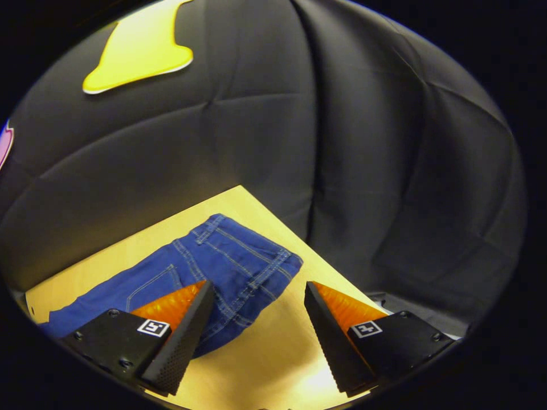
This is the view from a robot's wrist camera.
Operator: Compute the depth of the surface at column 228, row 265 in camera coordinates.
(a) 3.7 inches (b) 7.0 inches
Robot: (b)
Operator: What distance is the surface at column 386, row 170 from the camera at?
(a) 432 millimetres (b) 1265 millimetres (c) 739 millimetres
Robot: (a)
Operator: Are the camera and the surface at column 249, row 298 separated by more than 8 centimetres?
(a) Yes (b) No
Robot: (a)
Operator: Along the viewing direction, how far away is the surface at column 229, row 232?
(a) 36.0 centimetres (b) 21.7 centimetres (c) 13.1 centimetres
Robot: (b)
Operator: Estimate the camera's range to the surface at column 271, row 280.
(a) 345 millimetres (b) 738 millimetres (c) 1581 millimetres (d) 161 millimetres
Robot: (d)
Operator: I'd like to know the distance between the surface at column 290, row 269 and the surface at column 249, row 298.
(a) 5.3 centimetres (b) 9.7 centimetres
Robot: (a)
